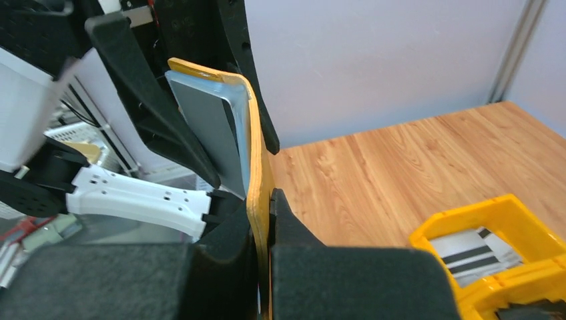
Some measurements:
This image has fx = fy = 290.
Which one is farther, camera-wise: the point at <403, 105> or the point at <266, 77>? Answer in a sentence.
The point at <403, 105> is farther.
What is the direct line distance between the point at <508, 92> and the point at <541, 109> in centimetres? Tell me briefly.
roughly 9.8 cm
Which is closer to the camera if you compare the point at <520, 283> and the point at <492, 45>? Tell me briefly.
The point at <520, 283>, it seems.
